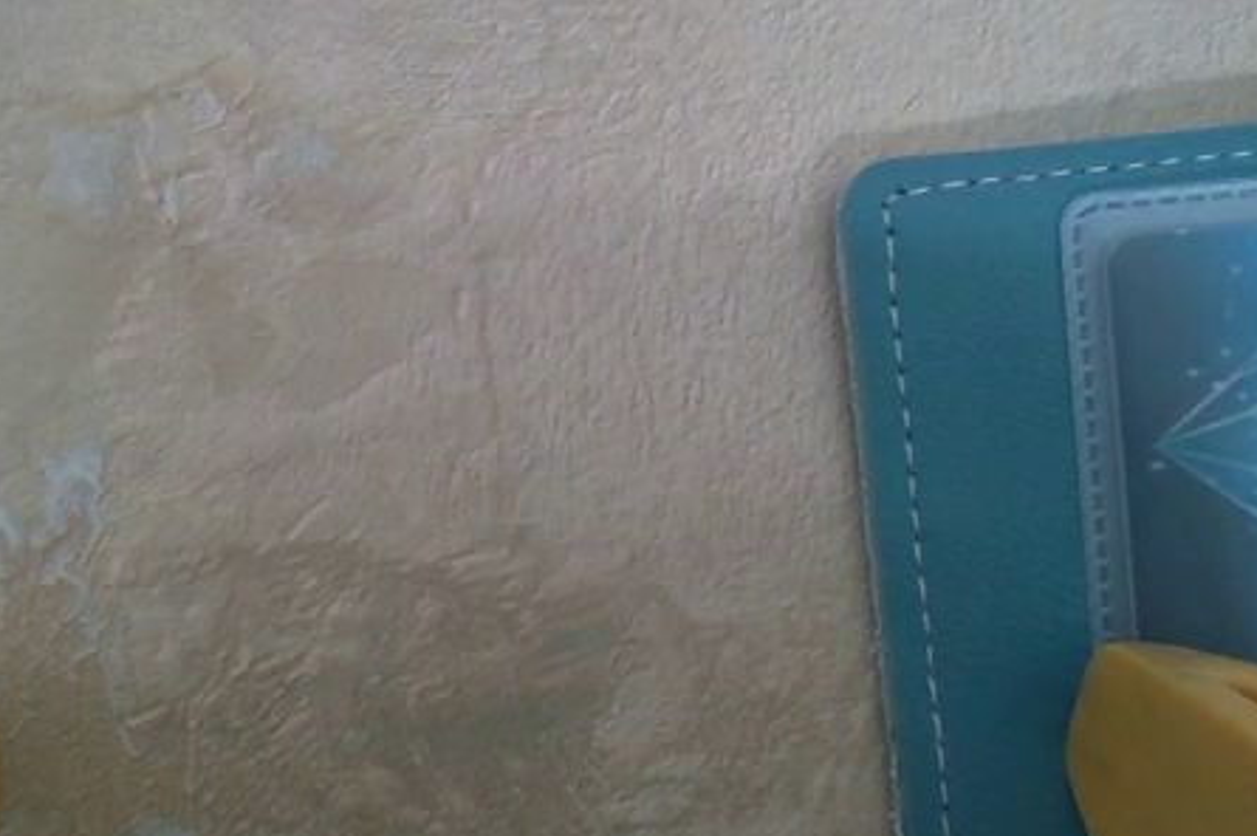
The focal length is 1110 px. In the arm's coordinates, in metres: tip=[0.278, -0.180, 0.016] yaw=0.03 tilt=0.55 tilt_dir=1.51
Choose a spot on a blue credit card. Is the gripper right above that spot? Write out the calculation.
Blue credit card: pixel (1249, 329)
Going straight down, the gripper lands at: (515, 698)
Gap right in the picture ≈ 0.061 m
Gap up in the picture ≈ 0.032 m
Picture right, in the arm's axes = (cos(yaw), sin(yaw)) = (cos(0.03), sin(0.03)) = (1.000, 0.030)
Picture up, in the arm's axes = (-sin(yaw), cos(yaw)) = (-0.030, 1.000)
Move = gap right · picture right + gap up · picture up = 0.061 · (1.000, 0.030) + 0.032 · (-0.030, 1.000) = (0.060, 0.034) m
New position = tip + move = (0.278, -0.180) + (0.060, 0.034) = (0.338, -0.146) m
Length of the move = √(0.060² + 0.034²) = 0.069 m
Lined up (within 0.02 m)? 0.069 ≥ 0.02, so no
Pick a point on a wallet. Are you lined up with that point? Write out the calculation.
Wallet: pixel (1136, 354)
Going straight down, the gripper lands at: (515, 698)
Gap right in the picture ≈ 0.052 m
Gap up in the picture ≈ 0.029 m
Picture right, in the arm's axes = (cos(yaw), sin(yaw)) = (cos(0.03), sin(0.03)) = (1.000, 0.030)
Picture up, in the arm's axes = (-sin(yaw), cos(yaw)) = (-0.030, 1.000)
Move = gap right · picture right + gap up · picture up = 0.052 · (1.000, 0.030) + 0.029 · (-0.030, 1.000) = (0.051, 0.031) m
New position = tip + move = (0.278, -0.180) + (0.051, 0.031) = (0.329, -0.149) m
Length of the move = √(0.051² + 0.031²) = 0.060 m
Lined up (within 0.02 m)? 0.060 ≥ 0.02, so no
